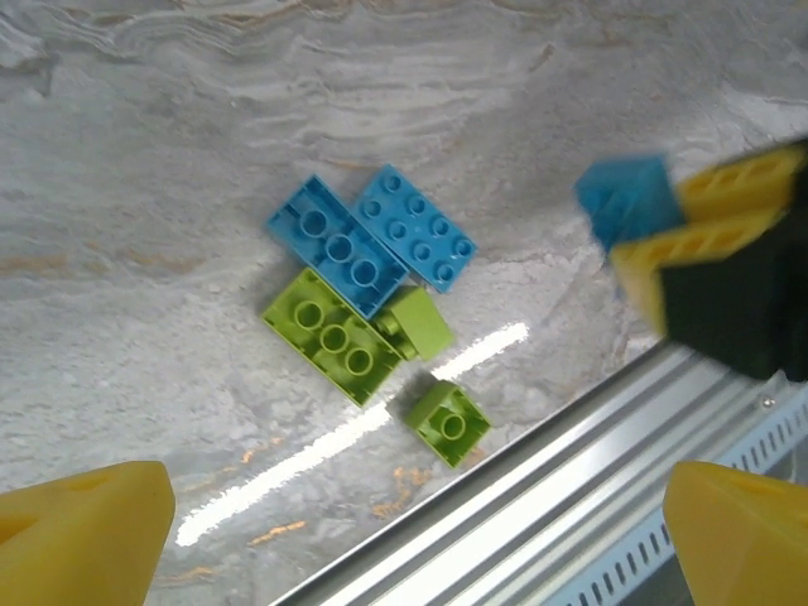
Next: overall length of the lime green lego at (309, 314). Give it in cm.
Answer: Approx. 6.3 cm.
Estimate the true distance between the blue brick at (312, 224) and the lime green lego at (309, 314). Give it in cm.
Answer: Approx. 4.2 cm.
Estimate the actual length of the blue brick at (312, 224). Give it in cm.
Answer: Approx. 6.3 cm.
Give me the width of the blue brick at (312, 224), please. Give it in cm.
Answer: Approx. 2.9 cm.
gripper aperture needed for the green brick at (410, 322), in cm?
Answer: Approx. 3.4 cm.
